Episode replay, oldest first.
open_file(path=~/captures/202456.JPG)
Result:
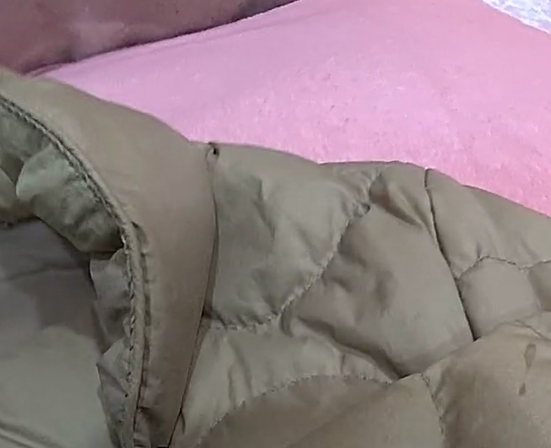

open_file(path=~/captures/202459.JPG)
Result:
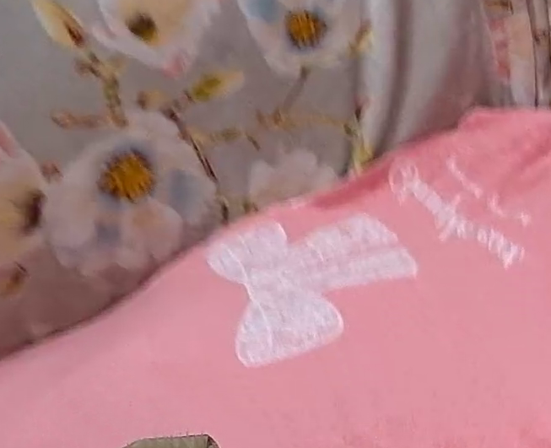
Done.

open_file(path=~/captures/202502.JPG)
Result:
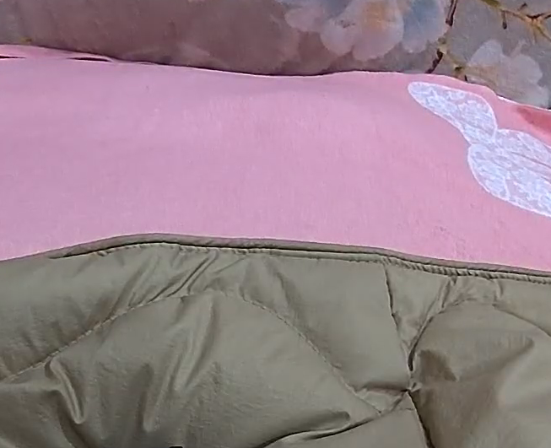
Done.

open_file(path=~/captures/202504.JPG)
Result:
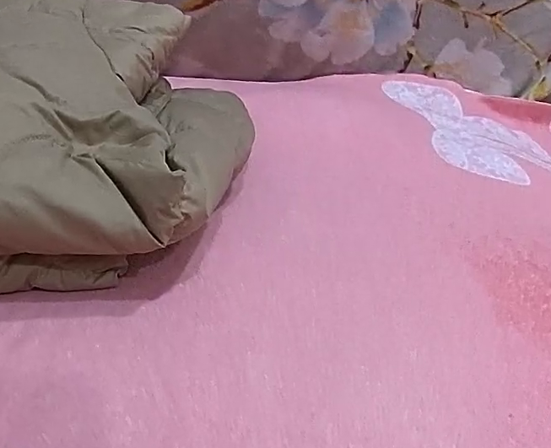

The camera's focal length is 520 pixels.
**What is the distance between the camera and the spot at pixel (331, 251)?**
301 millimeters

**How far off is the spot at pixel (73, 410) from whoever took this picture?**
170 millimeters

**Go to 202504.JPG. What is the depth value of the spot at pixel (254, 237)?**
303 millimeters

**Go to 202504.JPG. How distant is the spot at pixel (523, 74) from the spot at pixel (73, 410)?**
777 millimeters

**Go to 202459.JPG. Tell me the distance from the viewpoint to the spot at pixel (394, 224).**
658 millimeters

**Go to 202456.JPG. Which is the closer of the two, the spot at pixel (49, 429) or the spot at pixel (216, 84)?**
The spot at pixel (49, 429)

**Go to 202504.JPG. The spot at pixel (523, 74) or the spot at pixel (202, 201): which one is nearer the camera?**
The spot at pixel (202, 201)

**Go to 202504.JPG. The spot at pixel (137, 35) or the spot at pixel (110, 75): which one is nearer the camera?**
The spot at pixel (110, 75)

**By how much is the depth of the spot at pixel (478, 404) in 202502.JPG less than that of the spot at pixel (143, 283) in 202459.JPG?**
592 millimeters

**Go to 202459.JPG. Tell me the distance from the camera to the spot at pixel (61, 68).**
547 millimeters

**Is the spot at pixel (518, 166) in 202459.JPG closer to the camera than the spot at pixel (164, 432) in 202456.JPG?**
No

